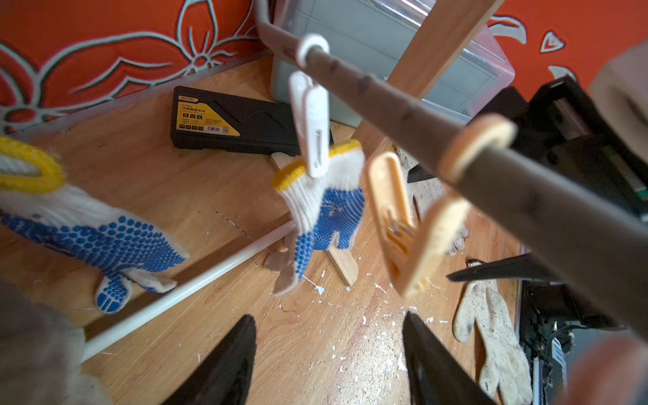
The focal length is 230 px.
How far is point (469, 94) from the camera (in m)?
0.429
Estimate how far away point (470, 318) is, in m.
0.396
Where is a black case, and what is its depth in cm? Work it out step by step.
Position in the image: (238, 122)
Edge pixels: (233, 152), (237, 96)
Apparent span = √((237 − 233)² + (152 − 96)²) = 56 px
Actual span ≈ 9.1 cm
Depth = focal length × actual span ÷ apparent span = 230 × 9.1 ÷ 56 = 37.4 cm
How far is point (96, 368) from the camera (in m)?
0.203
